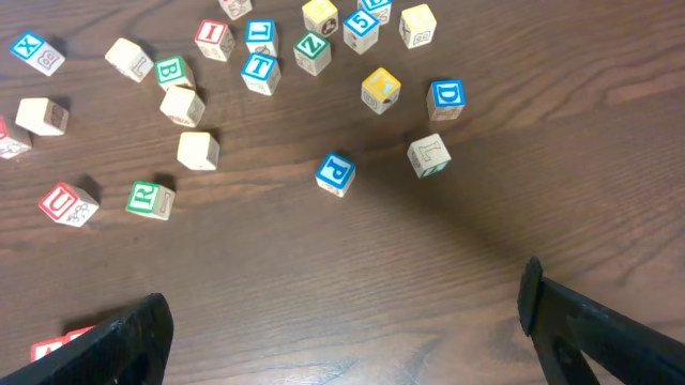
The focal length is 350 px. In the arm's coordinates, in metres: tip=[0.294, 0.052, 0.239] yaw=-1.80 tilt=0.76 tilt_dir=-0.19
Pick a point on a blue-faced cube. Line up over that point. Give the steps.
Blue-faced cube: pixel (445, 99)
Where the gripper would land: (351, 311)
Error right in the picture ≈ 0.098 m
Error up in the picture ≈ 0.205 m
Picture right, in the arm's axes = (cos(yaw), sin(yaw)) = (cos(-1.80), sin(-1.80)) = (-0.227, -0.974)
Picture up, in the arm's axes = (-sin(yaw), cos(yaw)) = (0.974, -0.227)
Move = error right × picture right + error up × picture up = 0.098 × (-0.227, -0.974) + 0.205 × (0.974, -0.227) = (0.177, -0.142) m
Goal = tip + move = (0.294, 0.052) + (0.177, -0.142) = (0.471, -0.090) m
Length of the move = √(0.177² + (-0.142)²) = 0.227 m
Lined up already (within 0.02 m)? 0.227 ≥ 0.02, so no
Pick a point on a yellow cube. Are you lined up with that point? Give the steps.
Yellow cube: pixel (381, 86)
Where the gripper would land: (351, 311)
Error right in the picture ≈ 0.033 m
Error up in the picture ≈ 0.222 m
Picture right, in the arm's axes = (cos(yaw), sin(yaw)) = (cos(-1.80), sin(-1.80)) = (-0.227, -0.974)
Picture up, in the arm's axes = (-sin(yaw), cos(yaw)) = (0.974, -0.227)
Move = error right × picture right + error up × picture up = 0.033 × (-0.227, -0.974) + 0.222 × (0.974, -0.227) = (0.209, -0.083) m
Goal = tip + move = (0.294, 0.052) + (0.209, -0.083) = (0.503, -0.031) m
Length of the move = √(0.209² + (-0.083)²) = 0.225 m
Lined up (within 0.02 m)? 0.225 ≥ 0.02, so no
